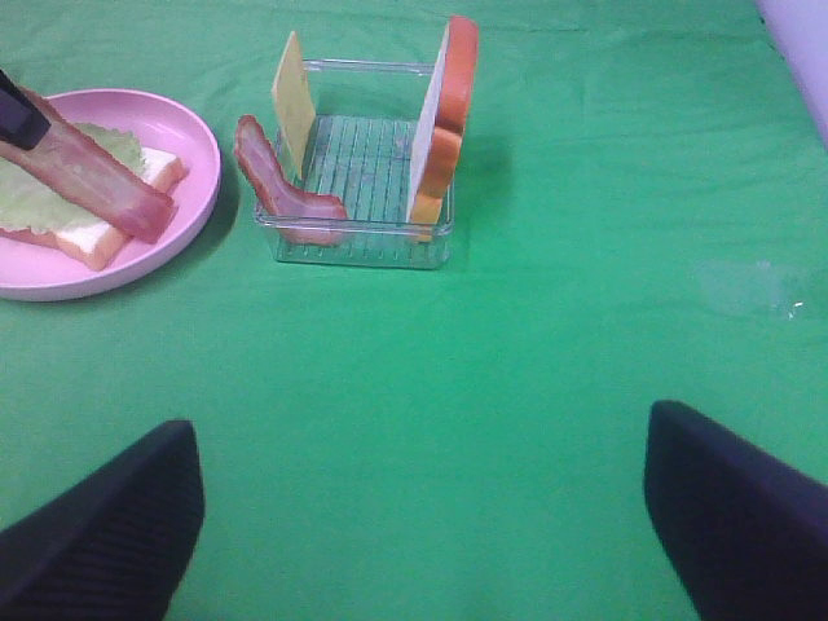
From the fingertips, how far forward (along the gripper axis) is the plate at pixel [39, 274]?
~31.7 centimeters
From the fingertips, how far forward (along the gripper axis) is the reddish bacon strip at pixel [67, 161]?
~33.2 centimeters
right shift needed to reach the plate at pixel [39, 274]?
no
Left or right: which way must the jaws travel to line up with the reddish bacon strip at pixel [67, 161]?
left
